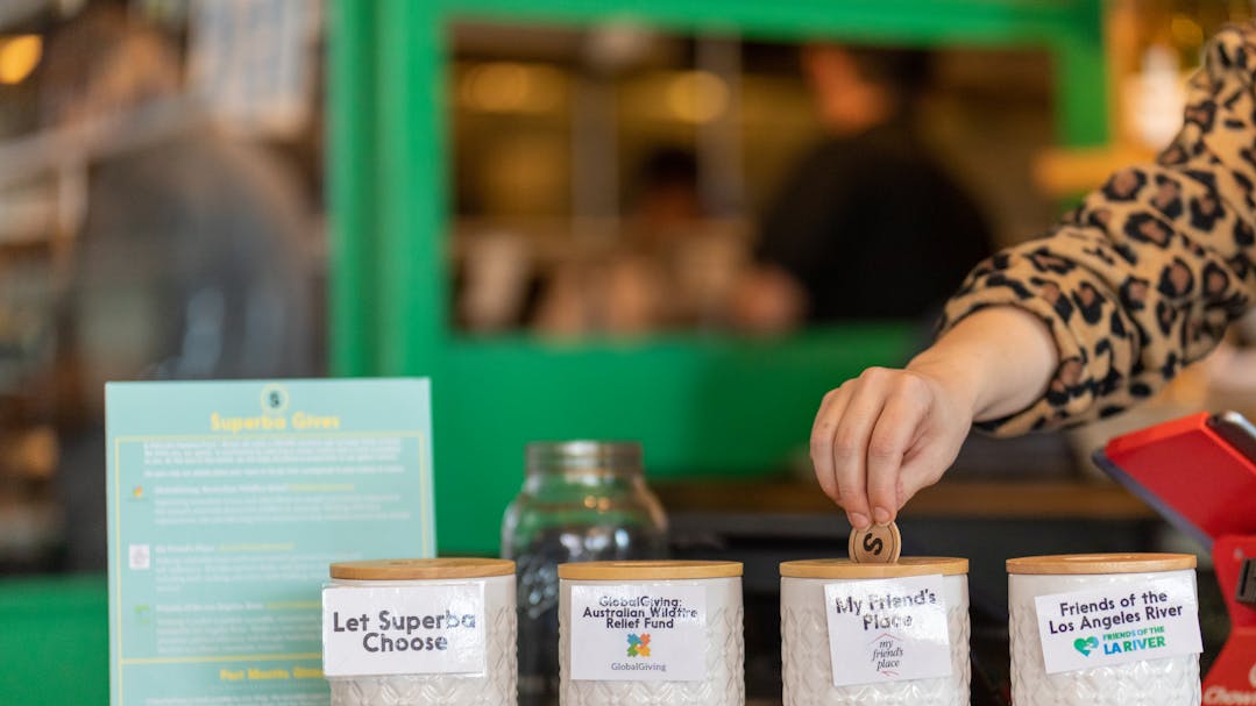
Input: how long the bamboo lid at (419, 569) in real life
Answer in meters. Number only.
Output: 0.11
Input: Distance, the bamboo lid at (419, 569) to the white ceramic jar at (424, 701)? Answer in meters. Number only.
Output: 0.08
